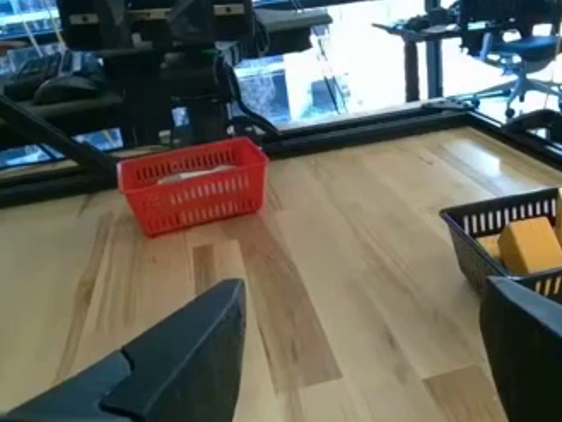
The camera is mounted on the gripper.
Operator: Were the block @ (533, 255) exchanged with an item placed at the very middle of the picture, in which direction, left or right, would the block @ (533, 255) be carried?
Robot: left
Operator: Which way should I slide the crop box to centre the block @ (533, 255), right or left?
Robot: right
